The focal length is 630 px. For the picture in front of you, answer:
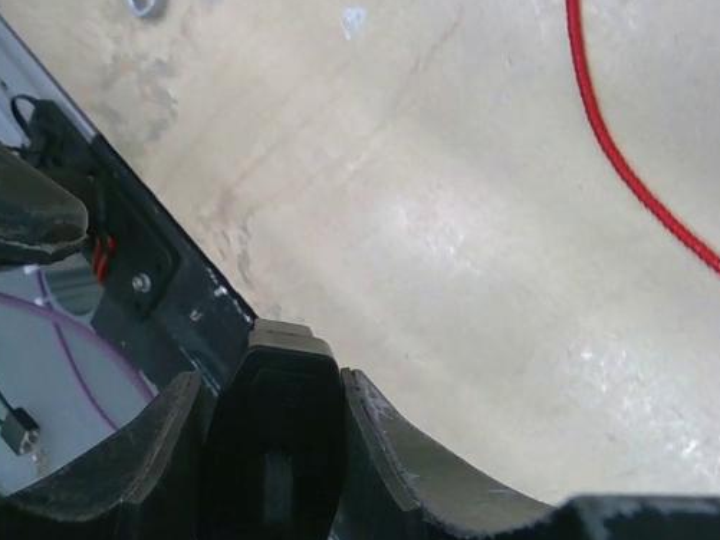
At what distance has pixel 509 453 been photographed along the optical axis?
328 mm

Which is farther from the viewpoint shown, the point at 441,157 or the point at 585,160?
the point at 441,157

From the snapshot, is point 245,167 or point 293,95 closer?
point 293,95

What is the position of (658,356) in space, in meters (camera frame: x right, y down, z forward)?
(0.128, 0.038, 0.287)

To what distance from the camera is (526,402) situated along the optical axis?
319 mm

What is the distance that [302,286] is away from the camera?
38.1 cm

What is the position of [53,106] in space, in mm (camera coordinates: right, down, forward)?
(-245, -131, 472)

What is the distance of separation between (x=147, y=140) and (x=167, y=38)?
0.072 metres

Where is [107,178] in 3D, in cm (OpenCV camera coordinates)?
(-19.0, -6.9, 45.0)

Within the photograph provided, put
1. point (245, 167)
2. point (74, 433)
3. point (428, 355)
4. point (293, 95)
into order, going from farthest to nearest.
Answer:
point (74, 433) > point (245, 167) > point (293, 95) > point (428, 355)

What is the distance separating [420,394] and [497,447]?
48 millimetres

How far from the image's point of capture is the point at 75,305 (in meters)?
0.496

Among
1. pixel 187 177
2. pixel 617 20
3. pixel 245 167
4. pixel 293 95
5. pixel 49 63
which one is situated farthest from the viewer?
pixel 49 63

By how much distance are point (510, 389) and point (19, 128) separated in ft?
1.454

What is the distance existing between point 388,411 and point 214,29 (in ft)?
1.125

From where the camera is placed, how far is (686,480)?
0.288 meters

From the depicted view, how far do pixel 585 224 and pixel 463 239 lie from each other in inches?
2.27

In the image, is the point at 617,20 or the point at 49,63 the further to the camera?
the point at 49,63

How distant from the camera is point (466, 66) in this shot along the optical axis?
312 mm

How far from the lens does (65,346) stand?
509 mm

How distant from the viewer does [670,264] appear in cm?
28.0

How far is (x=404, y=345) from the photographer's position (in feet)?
1.149
